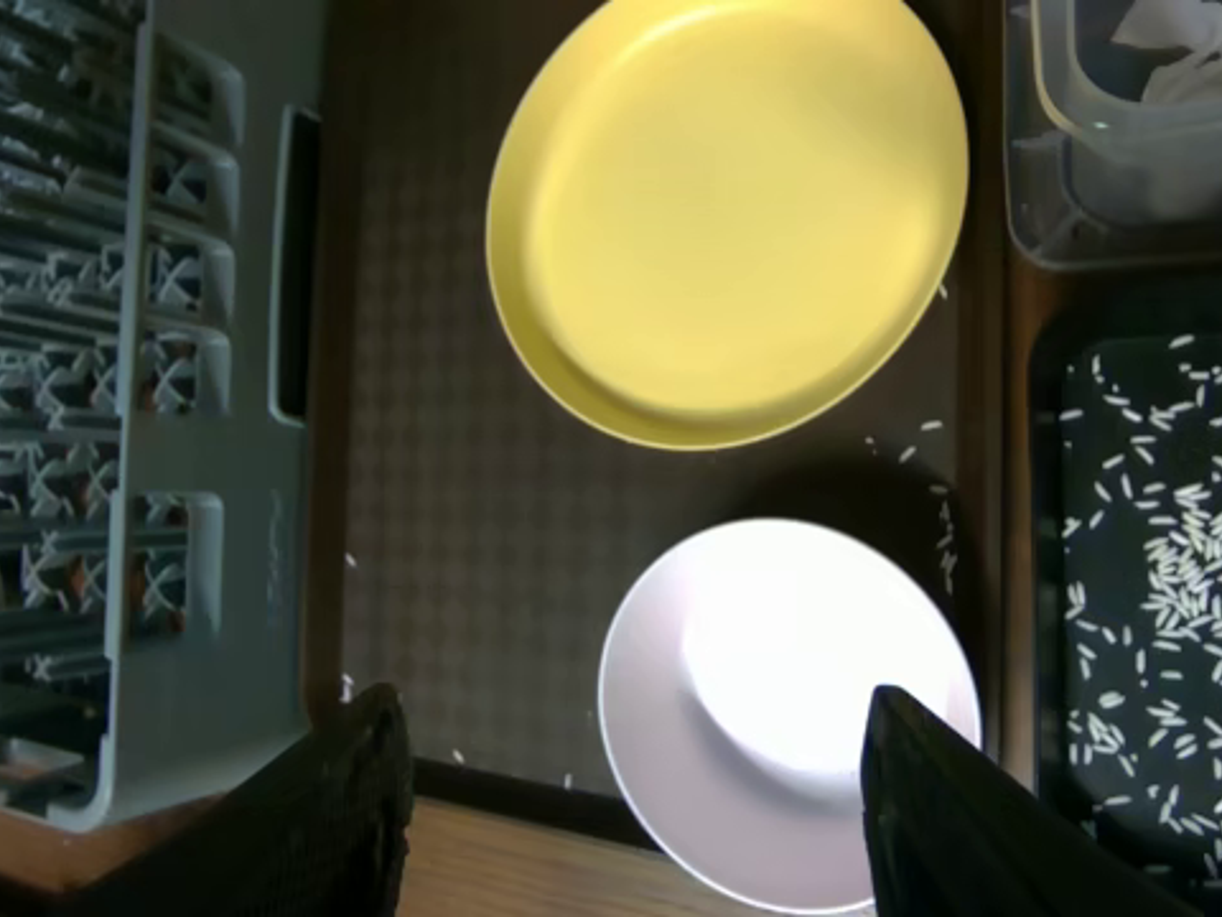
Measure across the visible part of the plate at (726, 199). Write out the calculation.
True span ≈ 18.4 cm
Edge pixels: (490, 224), (958, 224)
Span in the image = 958 - 490 = 468 px
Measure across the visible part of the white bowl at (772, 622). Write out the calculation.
True span ≈ 12.3 cm
Edge pixels: (674, 858), (880, 555)
Span in the image = sqrt((880 - 674)^2 + (858 - 555)^2) = 366 px
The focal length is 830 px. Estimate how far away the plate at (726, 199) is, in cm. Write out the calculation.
Distance from the camera = focal length * true span / span in the image = 830 * 18.4 / 468 = 32.6 cm
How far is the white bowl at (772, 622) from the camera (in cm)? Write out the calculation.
Distance from the camera = focal length * true span / span in the image = 830 * 12.3 / 366 = 27.9 cm
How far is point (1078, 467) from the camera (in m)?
0.264
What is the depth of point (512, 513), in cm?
35.6
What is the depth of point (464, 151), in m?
0.377
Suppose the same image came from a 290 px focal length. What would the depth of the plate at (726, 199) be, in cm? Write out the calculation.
Distance from the camera = focal length * true span / span in the image = 290 * 18.4 / 468 = 11.4 cm
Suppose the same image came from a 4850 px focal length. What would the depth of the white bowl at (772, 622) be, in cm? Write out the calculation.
Distance from the camera = focal length * true span / span in the image = 4850 * 12.3 / 366 = 163.0 cm
